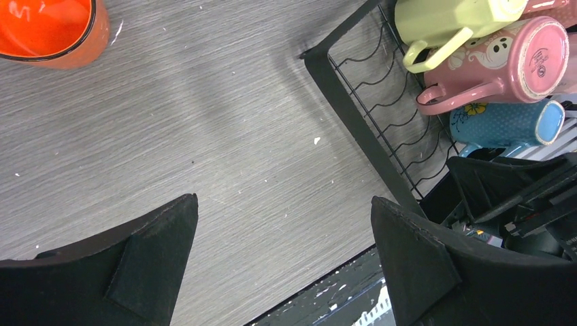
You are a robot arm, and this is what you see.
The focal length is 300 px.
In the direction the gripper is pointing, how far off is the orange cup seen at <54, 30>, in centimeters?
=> 17.1 cm in the pointing direction.
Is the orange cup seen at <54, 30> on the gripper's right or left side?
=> Left.
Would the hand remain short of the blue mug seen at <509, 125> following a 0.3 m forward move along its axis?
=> No.
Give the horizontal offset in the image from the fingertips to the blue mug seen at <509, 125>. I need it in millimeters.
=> Should be 272 mm right.
